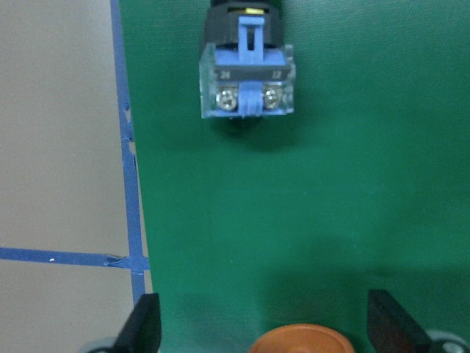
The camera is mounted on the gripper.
Gripper aimed at the orange cylinder @ [297, 340], within 1 cm? (yes/no)
Answer:
no
Would you say the end effector should go up or down, in its camera view, to point directly at the yellow button @ [247, 70]?
Answer:
up
Let me know the depth of the orange cylinder @ [297, 340]. I need it in cm.
Answer:
16.2 cm
How far sideways must you move the gripper to be aligned with the yellow button @ [247, 70] in cm?
Answer:
0.8 cm left
